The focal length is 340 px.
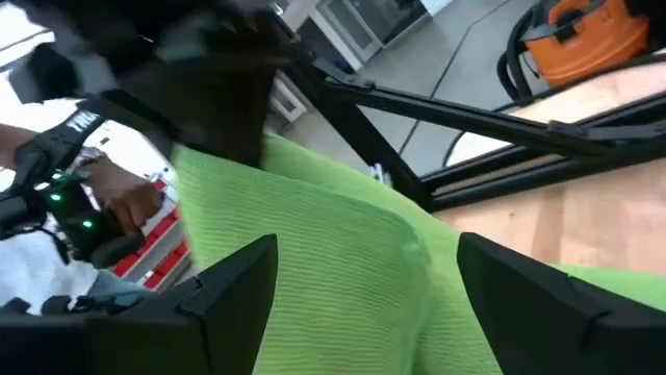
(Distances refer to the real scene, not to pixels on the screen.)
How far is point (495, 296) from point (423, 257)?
4.9 cm

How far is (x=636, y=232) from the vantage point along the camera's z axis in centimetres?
26.4

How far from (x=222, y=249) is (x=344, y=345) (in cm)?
6.1

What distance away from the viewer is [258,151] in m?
0.139

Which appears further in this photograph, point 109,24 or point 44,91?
point 44,91

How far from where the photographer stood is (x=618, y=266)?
10.05 inches

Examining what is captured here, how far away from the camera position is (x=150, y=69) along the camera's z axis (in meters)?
0.113

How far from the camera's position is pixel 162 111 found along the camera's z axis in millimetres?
120

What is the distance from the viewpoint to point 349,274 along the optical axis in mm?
131

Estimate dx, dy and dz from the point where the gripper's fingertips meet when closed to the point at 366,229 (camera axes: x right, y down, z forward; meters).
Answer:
(0.002, -0.003, 0.022)

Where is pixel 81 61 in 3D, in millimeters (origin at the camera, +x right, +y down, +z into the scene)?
(-93, -47, 123)

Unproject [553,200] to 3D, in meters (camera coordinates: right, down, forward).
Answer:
(0.225, 0.012, 0.344)

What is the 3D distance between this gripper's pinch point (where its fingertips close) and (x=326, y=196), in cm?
2.9

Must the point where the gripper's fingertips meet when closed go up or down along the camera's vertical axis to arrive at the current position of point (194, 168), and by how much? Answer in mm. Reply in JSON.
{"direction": "up", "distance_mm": 26}

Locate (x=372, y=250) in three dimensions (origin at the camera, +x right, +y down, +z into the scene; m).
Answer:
(0.015, 0.024, 0.132)

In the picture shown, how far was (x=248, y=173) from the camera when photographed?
0.124m

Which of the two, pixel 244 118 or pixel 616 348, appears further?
pixel 244 118

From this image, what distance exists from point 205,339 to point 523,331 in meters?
0.068

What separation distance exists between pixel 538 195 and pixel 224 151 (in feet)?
1.161

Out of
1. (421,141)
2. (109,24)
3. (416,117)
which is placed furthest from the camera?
(421,141)

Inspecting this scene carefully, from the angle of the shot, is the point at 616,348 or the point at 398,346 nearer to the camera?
the point at 616,348

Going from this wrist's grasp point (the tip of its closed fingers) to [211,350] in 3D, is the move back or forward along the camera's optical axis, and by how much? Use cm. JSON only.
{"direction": "back", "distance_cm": 4.6}

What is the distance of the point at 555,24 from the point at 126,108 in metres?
2.000

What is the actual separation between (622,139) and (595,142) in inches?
0.75

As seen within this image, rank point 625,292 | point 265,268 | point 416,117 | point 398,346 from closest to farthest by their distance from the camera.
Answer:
1. point 265,268
2. point 398,346
3. point 625,292
4. point 416,117

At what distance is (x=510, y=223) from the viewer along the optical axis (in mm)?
365

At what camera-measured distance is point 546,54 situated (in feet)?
5.501
